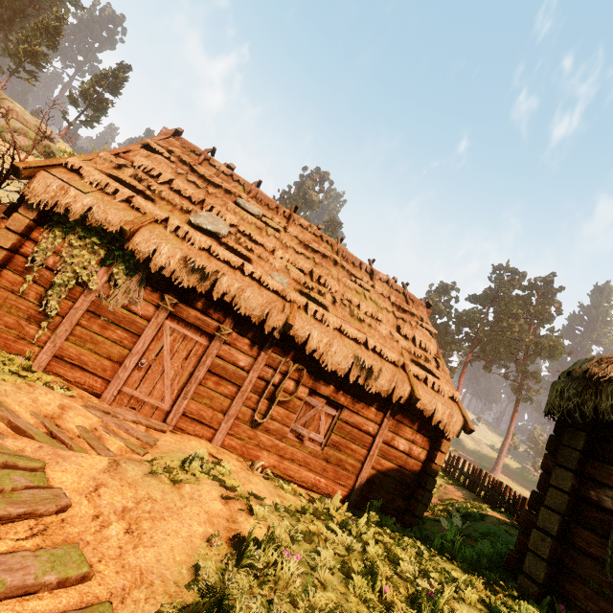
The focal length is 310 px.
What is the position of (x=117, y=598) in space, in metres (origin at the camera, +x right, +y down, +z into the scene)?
(-1.35, 2.08, 2.18)

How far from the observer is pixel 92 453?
4.13 meters

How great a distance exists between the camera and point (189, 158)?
10211mm

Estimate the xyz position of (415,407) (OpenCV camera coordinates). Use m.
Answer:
(3.19, 2.97, 9.00)

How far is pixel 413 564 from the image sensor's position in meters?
4.58

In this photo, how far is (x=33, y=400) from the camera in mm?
4461

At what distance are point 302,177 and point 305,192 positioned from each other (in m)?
3.82

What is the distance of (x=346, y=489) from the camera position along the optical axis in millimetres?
8180

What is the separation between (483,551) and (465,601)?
2.22m

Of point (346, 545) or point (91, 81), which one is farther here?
point (91, 81)

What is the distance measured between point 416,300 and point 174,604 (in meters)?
12.8

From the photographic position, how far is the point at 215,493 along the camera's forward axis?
4.13m

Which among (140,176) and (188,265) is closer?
(188,265)

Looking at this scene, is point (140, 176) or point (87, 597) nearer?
point (87, 597)

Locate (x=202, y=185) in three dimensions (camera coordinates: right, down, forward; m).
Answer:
(-3.19, -3.72, 9.40)

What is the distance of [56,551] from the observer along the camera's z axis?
2197mm

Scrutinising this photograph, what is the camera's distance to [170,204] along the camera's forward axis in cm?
805

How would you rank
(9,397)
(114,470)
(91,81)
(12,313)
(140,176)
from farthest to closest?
(91,81), (140,176), (12,313), (9,397), (114,470)

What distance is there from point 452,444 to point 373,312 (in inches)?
2711

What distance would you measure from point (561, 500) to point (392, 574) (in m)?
3.37

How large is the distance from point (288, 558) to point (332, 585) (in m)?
0.77

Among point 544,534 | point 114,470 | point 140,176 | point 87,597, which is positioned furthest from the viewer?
point 140,176

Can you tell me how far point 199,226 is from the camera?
7.85 meters
